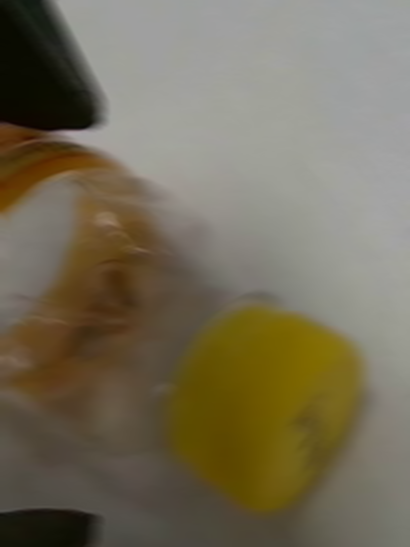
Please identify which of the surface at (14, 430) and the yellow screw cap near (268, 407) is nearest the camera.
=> yellow screw cap near (268, 407)
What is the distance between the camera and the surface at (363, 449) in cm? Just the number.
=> 13.5
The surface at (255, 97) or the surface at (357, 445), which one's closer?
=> surface at (357, 445)
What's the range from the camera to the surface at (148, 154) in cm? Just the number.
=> 19.8
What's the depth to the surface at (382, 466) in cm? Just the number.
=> 13.2
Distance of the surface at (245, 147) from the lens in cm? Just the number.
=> 18.4
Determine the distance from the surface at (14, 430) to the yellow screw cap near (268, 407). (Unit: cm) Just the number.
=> 8.2
